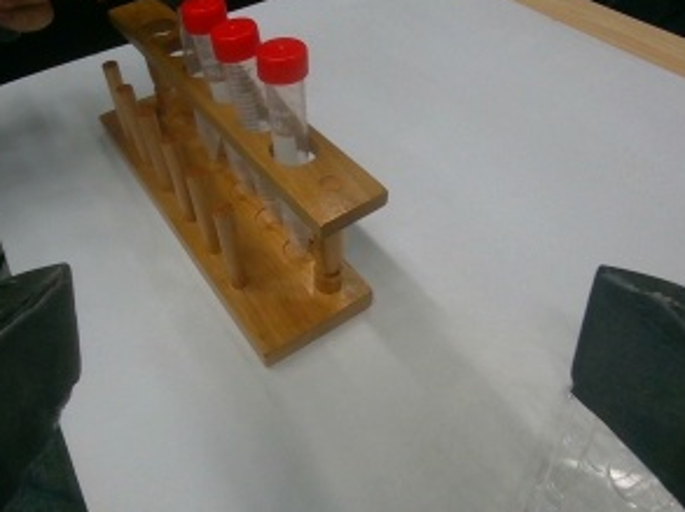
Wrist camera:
(1) Not the length, the width: how wide is the red cap located at x=281, y=52?
(1) 1.9 cm
(2) 3.5 cm
Solution: 1
(2) Pick the nearer of the wooden rack and the red cap located at x=281, y=52.
(1) the red cap
(2) the wooden rack
Solution: 1
(3) Tell me the distance between the red cap located at x=281, y=52 and the wooden rack located at x=293, y=293.
(1) 6.3 cm
(2) 12.1 cm
(3) 1.7 cm
(4) 3.3 cm
Solution: 2
